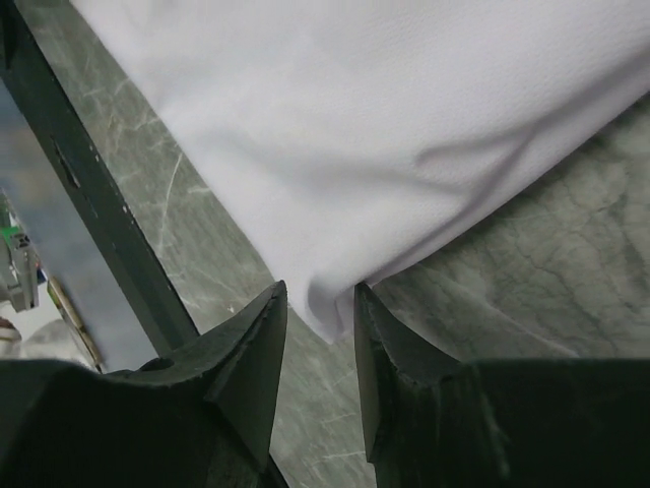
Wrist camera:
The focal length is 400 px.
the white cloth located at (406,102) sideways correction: Right: 1.0 in.
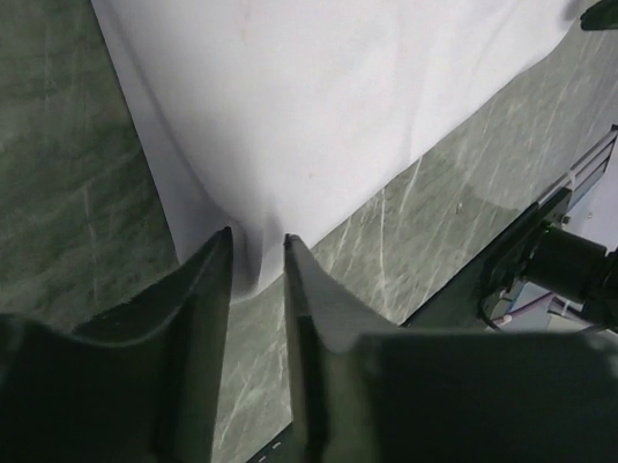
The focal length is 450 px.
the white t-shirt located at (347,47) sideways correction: Right: 1.2 in.
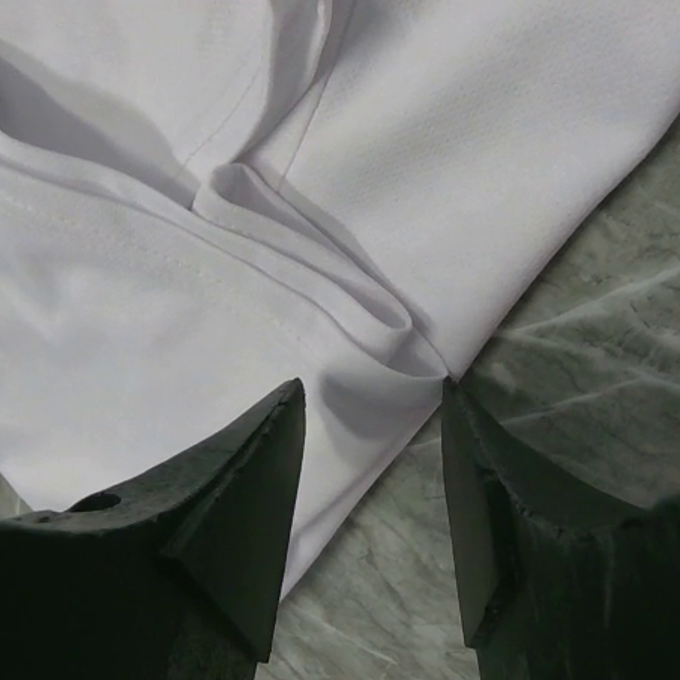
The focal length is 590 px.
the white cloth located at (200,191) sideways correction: Left: 1.8 in.
